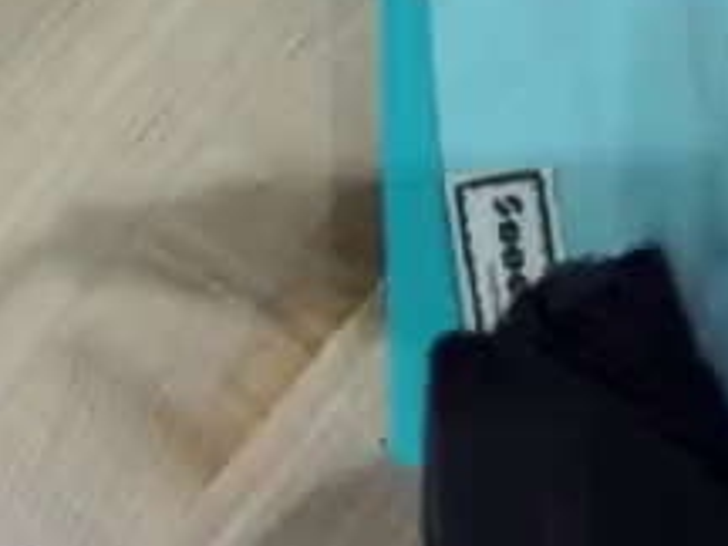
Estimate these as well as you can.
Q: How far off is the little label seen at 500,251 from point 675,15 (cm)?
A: My estimate is 4.9 cm.
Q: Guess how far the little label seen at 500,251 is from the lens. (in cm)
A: The depth is 20.6 cm.
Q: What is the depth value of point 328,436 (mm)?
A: Somewhere near 266 mm.
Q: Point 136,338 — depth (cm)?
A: That's 26.9 cm.
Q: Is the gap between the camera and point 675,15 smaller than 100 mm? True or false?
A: False
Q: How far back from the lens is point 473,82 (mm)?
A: I'd say 207 mm.
